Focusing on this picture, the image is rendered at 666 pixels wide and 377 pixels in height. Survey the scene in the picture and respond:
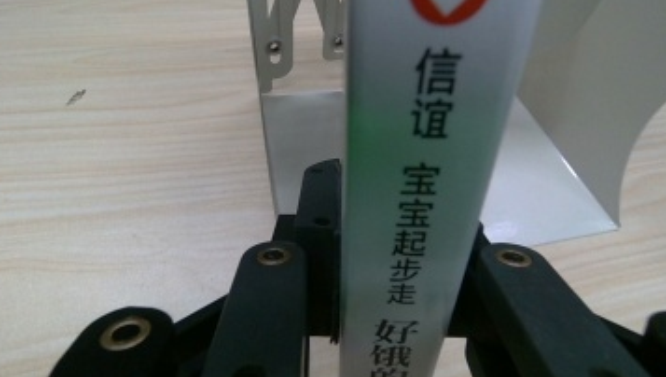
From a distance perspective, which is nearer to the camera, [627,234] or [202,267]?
[202,267]

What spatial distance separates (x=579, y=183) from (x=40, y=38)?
1.202 feet

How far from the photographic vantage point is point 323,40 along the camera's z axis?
246 millimetres

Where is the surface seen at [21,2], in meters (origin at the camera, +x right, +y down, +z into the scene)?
(-0.239, -0.143, 0.307)

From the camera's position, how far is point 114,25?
297mm

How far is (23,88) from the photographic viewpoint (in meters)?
0.248

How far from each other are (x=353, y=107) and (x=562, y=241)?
19.9cm

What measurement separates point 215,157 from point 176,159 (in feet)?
0.069

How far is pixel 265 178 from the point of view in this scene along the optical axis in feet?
0.719

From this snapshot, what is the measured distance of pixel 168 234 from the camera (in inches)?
7.62

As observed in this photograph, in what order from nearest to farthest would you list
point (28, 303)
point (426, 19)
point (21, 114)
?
point (426, 19) < point (28, 303) < point (21, 114)

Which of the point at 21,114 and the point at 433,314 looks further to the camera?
the point at 21,114

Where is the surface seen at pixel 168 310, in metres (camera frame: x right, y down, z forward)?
(-0.069, 0.051, 0.172)

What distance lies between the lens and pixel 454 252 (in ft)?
0.209

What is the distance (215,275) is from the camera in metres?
0.183

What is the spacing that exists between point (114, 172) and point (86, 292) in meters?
0.067

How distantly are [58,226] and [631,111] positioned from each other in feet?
0.932

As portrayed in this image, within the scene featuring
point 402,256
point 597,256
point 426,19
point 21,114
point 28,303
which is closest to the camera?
point 426,19

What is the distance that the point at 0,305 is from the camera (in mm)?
168

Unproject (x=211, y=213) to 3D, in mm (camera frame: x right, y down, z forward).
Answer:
(-60, 12, 203)

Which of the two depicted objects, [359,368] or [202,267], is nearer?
[359,368]

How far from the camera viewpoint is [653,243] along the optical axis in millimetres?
211
